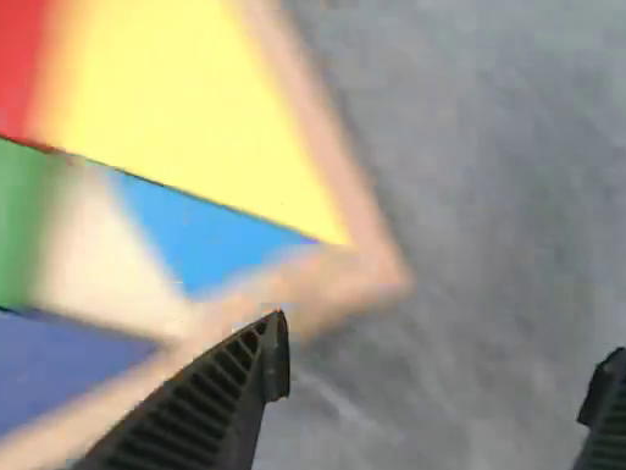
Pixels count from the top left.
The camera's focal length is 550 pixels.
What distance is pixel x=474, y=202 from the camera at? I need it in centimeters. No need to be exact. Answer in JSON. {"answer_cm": 16}
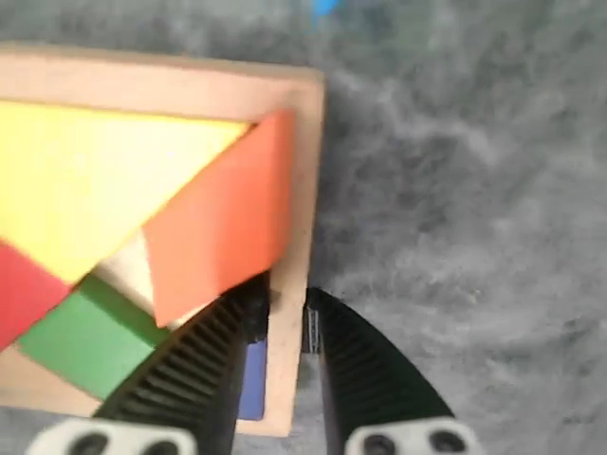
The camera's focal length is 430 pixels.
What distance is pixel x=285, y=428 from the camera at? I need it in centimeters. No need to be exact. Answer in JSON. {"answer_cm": 16}
